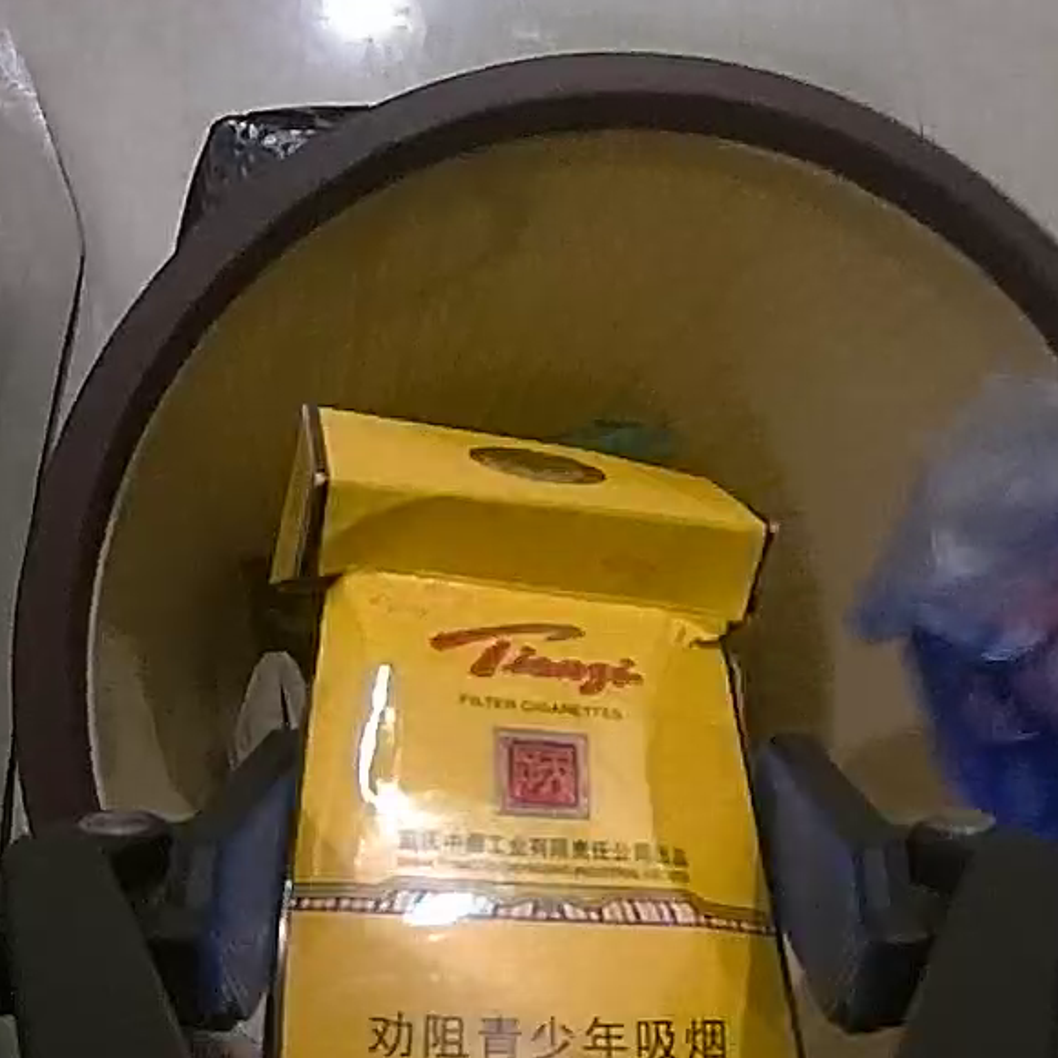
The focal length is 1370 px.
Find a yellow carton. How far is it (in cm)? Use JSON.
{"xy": [528, 940], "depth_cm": 11.8}
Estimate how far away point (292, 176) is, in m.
0.25
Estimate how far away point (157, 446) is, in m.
0.25
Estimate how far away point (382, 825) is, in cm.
12.3
